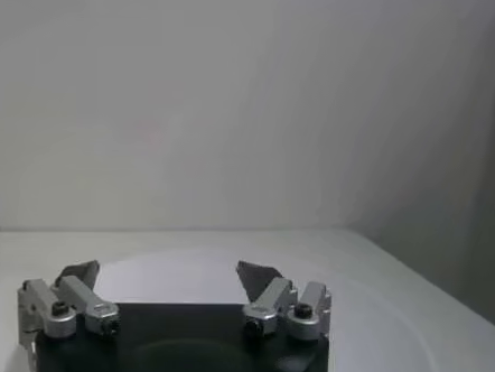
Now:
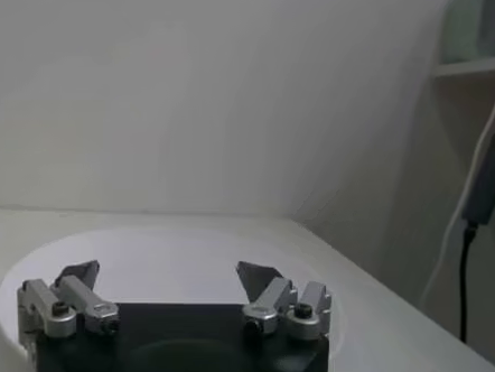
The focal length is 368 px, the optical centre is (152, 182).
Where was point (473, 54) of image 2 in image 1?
out of view
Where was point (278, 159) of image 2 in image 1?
[332, 166]
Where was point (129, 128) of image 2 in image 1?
[167, 142]
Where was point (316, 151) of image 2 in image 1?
[376, 155]
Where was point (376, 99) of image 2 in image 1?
[446, 91]
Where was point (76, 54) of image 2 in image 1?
[108, 70]
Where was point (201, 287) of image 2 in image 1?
hidden
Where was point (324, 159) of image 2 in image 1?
[385, 163]
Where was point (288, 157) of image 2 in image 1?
[343, 163]
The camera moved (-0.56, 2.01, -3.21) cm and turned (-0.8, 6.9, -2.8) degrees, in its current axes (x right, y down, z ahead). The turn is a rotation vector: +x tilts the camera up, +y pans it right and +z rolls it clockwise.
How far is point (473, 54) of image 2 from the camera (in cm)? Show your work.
Same point in image 1: out of view, so can't triangulate
Depth by eye ≈ 58.8 cm
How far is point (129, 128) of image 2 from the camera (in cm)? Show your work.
Same point in image 1: (167, 142)
Lens distortion: small
Corrected for the turn = (167, 142) rotated by (0.8, -6.9, 2.8) degrees = (125, 136)
Shift in y = 136 - 128 = 8 px, too small to triangulate
Depth by eye ≈ 64.4 cm
